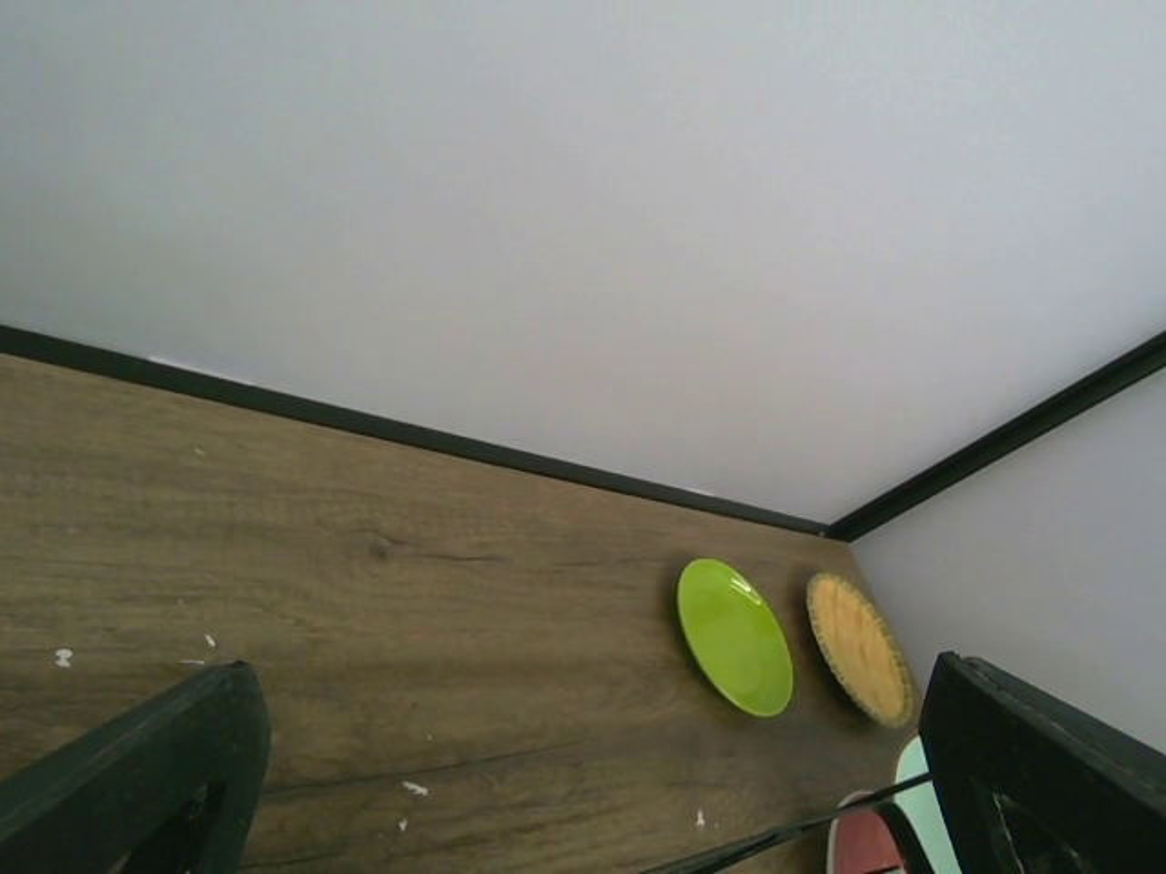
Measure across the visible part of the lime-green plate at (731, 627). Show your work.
True size ≈ 15.1 cm
Edge pixels: (696, 560), (773, 714)
Size in pixels = √((773 - 696)² + (714 - 560)²) = 172 px
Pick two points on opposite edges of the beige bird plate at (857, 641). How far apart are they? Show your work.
True size ≈ 17.7 cm
Edge pixels: (820, 574), (900, 725)
Size in pixels = √((900 - 820)² + (725 - 574)²) = 171 px
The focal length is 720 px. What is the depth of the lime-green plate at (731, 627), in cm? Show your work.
Distance from the camera = focal length · true size / size in pixels = 720 · 15.1 / 172 = 63.2 cm
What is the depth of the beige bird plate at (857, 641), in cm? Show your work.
Distance from the camera = focal length · true size / size in pixels = 720 · 17.7 / 171 = 74.5 cm
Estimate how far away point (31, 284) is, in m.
0.384
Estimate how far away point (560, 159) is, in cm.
41.6
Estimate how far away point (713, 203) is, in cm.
47.8
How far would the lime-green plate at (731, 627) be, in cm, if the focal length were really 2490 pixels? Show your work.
Distance from the camera = focal length · true size / size in pixels = 2490 · 15.1 / 172 = 218.6 cm
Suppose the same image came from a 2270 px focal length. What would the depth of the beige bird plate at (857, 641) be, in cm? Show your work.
Distance from the camera = focal length · true size / size in pixels = 2270 · 17.7 / 171 = 235.0 cm
